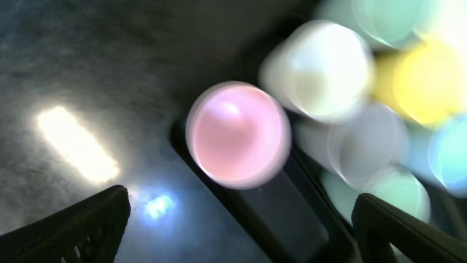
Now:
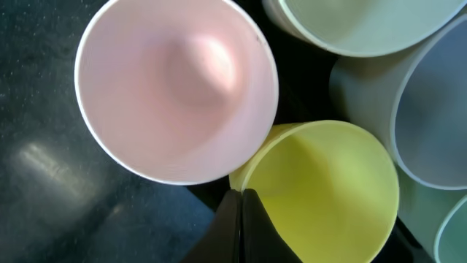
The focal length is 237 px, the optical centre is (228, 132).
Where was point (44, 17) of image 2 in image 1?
[117, 83]
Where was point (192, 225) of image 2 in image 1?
[200, 241]
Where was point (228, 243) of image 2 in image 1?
on the gripper
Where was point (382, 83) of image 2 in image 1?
[329, 133]
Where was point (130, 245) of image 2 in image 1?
out of view
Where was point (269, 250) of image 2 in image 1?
on the gripper
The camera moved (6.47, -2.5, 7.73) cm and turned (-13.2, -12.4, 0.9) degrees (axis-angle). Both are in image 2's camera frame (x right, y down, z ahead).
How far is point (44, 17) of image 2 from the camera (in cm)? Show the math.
Same point in image 1: (117, 83)
Lens distortion: small
With the camera's turn undone = (117, 83) rotated by (13.2, 12.4, -0.9) degrees = (168, 30)
Disparity in x = 168 − 44 = 124 px
Pixels from centre = 168 − 228 = -60 px
Depth = (focal length × move right − pixels from centre × move ahead) / disparity = (237 × 6.47 − (-60) × 7.73) / 124 = (1533.39 − (-463.8)) / 124 = 1997.19 / 124 = 16.1 cm
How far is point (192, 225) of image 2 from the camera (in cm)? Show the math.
Same point in image 1: (200, 241)
Lens distortion: small
With the camera's turn undone = (200, 241) rotated by (13.2, 12.4, -0.9) degrees = (253, 180)
Disparity in x = 253 − 192 = 61 px
Pixels from centre = 253 − 228 = 25 px
Depth = (focal length × move right − pixels from centre × move ahead) / disparity = (237 × 6.47 − 25 × 7.73) / 61 = (1533.39 − 193.25) / 61 = 1340.14 / 61 = 22.0 cm
